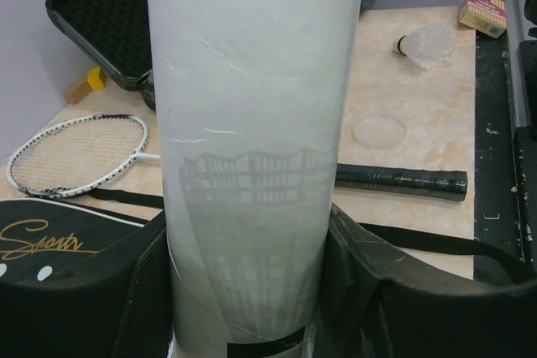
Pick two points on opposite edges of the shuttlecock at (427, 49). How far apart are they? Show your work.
Actual size: about 5.9 cm
Edge pixels: (418, 30), (435, 67)
Size in the image = sqrt((435 - 418)^2 + (67 - 30)^2) = 41 px
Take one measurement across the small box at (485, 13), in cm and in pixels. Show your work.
Actual size: about 7.2 cm
Edge pixels: (462, 3), (505, 22)
Size in the image = sqrt((505 - 462)^2 + (22 - 3)^2) = 47 px
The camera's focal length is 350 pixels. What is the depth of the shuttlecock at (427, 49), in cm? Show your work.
Distance from the camera = focal length * actual size / size in the image = 350 * 5.9 / 41 = 50.4 cm
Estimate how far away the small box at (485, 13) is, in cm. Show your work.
Distance from the camera = focal length * actual size / size in the image = 350 * 7.2 / 47 = 53.6 cm
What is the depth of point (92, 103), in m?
0.678
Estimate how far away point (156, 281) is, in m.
0.096
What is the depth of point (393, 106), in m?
0.472
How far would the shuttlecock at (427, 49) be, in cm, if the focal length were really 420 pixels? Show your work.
Distance from the camera = focal length * actual size / size in the image = 420 * 5.9 / 41 = 60.4 cm
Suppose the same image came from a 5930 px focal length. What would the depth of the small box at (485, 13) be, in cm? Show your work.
Distance from the camera = focal length * actual size / size in the image = 5930 * 7.2 / 47 = 908.4 cm
